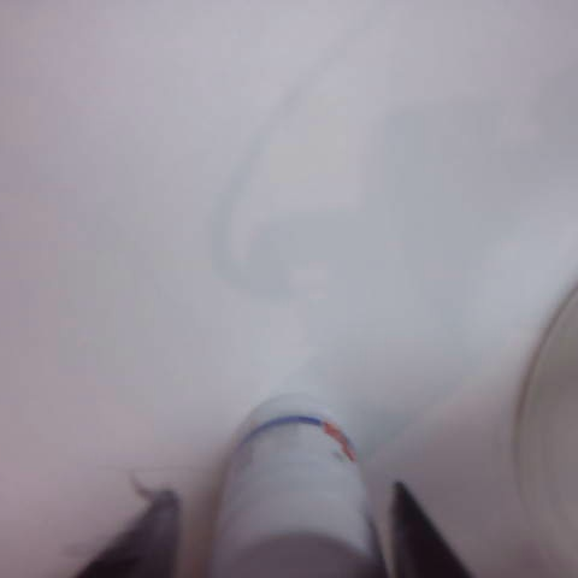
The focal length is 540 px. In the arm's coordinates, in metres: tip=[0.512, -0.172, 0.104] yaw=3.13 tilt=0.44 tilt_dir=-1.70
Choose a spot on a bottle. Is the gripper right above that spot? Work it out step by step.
Bottle: pixel (298, 476)
Going straight down, the gripper lands at: (284, 509)
Gap right in the picture ≈ 0.003 m
Gap up in the picture ≈ 0.003 m
Picture right, in the arm's axes = (cos(yaw), sin(yaw)) = (cos(3.13), sin(3.13)) = (-1.000, 0.012)
Picture up, in the arm's axes = (-sin(yaw), cos(yaw)) = (-0.012, -1.000)
Move = gap right × picture right + gap up × picture up = 0.003 × (-1.000, 0.012) + 0.003 × (-0.012, -1.000) = (-0.003, -0.003) m
Goal = tip + move = (0.512, -0.172) + (-0.003, -0.003) = (0.509, -0.175) m
Distance to move = √((-0.003)² + (-0.003)²) = 0.004 m
Lined up (within 0.02 m)? 0.004 < 0.02, so yes
